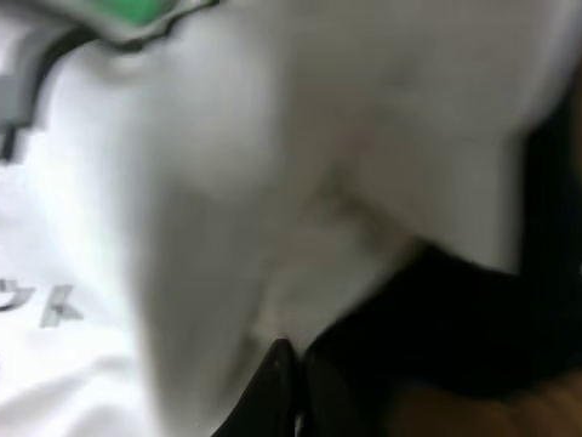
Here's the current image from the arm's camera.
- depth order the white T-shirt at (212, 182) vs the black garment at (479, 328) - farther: black garment
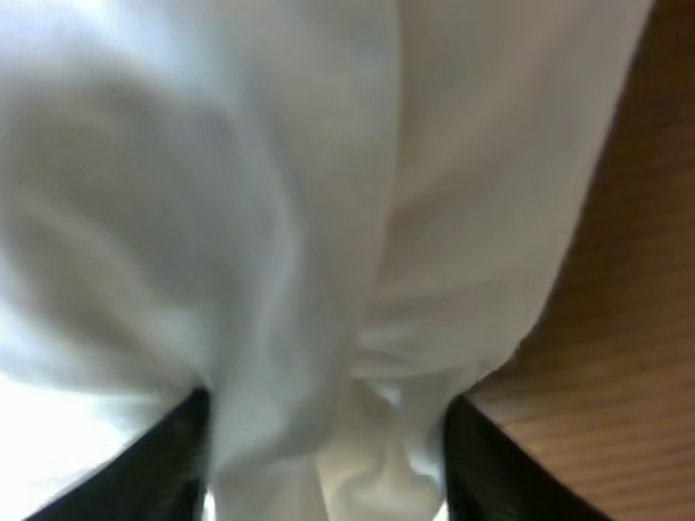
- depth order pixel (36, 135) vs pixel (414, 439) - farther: pixel (414, 439)
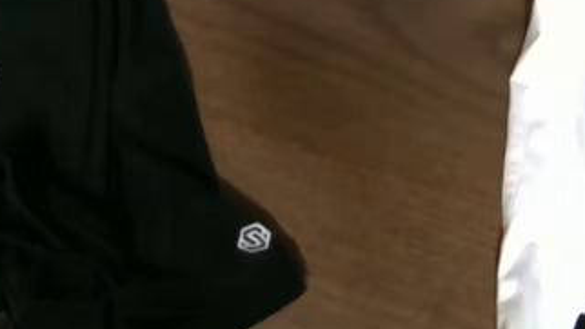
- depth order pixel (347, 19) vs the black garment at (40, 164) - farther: pixel (347, 19)
